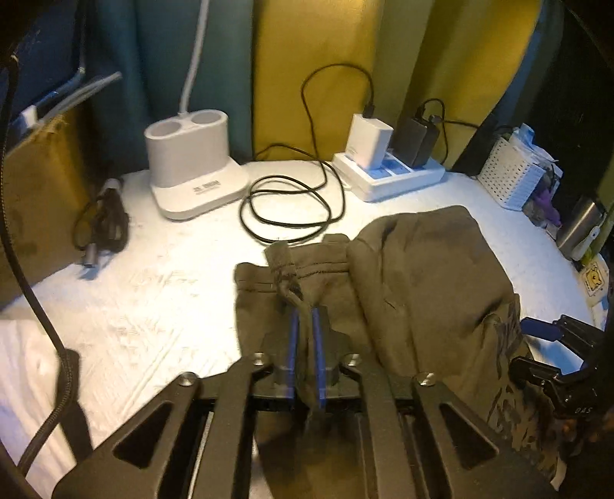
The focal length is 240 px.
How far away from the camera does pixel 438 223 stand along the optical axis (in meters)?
0.209

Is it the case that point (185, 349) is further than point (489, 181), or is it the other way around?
point (489, 181)

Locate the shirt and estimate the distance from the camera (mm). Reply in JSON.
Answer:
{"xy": [422, 292], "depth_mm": 160}

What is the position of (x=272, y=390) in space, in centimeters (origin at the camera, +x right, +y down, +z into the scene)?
(-1.1, 4.4, 6.8)

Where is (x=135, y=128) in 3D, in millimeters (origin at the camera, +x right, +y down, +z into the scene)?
(-185, -136, 180)

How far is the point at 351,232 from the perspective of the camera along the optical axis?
8.75 inches

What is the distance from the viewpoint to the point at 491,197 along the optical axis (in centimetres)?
33.8

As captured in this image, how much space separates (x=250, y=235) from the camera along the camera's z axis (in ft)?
0.652

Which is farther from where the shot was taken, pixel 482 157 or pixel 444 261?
pixel 482 157

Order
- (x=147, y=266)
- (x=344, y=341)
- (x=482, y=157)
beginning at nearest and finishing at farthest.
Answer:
(x=344, y=341) < (x=147, y=266) < (x=482, y=157)

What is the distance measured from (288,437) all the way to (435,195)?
1.085 feet

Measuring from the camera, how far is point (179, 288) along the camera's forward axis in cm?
15.5

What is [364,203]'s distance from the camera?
255mm

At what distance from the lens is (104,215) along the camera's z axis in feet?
0.513

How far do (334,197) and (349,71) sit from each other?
14.1cm

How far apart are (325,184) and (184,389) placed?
24.7cm

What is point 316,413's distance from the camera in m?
0.104

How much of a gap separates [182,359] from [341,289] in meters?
0.113
